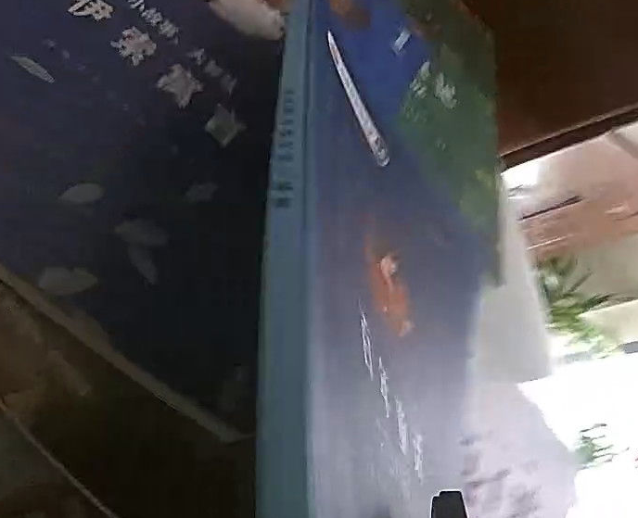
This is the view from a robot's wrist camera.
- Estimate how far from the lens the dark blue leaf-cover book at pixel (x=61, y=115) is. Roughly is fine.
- 0.13 meters
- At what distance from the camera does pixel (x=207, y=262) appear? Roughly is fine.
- 0.15 meters
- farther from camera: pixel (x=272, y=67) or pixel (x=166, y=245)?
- Pixel (x=272, y=67)
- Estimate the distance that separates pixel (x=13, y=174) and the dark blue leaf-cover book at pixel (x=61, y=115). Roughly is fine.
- 0.02 meters
